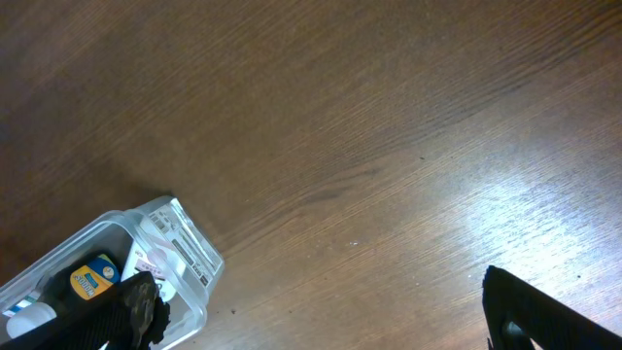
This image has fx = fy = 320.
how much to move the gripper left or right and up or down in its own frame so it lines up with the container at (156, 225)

5.7 inches to the left; 3.8 inches down.

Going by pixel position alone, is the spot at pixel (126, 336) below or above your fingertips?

Below.

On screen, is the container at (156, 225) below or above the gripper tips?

Above.

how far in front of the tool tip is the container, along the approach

7.1 inches.

